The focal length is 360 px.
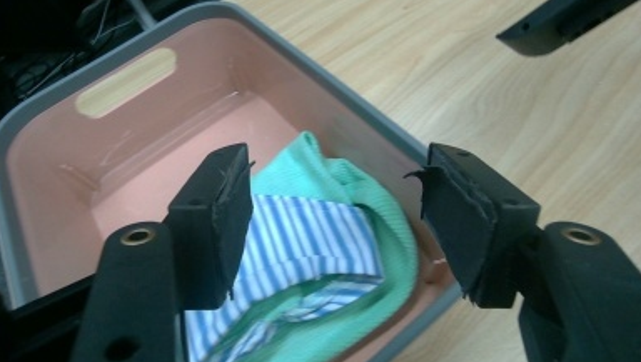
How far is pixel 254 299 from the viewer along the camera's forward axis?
195 mm

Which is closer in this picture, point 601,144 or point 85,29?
point 601,144

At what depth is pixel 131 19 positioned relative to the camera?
63.98 inches

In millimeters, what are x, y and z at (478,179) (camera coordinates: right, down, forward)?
(38, 0, 88)

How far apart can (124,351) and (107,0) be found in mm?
2033

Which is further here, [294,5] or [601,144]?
[294,5]

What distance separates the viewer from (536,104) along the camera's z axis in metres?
0.285

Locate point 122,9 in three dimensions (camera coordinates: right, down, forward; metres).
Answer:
(-0.932, -0.810, 1.651)

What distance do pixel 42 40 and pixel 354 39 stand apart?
158.3 centimetres

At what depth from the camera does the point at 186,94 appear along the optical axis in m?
0.307

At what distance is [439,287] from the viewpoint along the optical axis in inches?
8.71

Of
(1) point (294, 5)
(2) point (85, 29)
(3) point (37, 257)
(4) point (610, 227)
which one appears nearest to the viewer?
(3) point (37, 257)

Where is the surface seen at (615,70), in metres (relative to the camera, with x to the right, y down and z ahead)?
(0.234, -0.088, 0.291)

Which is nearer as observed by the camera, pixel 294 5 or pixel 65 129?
pixel 65 129

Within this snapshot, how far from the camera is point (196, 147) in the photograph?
12.10 inches

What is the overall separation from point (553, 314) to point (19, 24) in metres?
1.810

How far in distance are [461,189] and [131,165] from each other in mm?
293

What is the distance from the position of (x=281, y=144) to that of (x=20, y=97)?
1734mm

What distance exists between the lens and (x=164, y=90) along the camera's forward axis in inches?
11.56

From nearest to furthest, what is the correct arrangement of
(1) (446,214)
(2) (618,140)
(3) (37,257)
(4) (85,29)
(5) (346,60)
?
(1) (446,214) < (3) (37,257) < (2) (618,140) < (5) (346,60) < (4) (85,29)

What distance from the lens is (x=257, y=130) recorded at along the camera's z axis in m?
0.307

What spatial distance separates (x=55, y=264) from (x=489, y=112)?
31.5cm

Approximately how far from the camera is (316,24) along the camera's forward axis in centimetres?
37.9
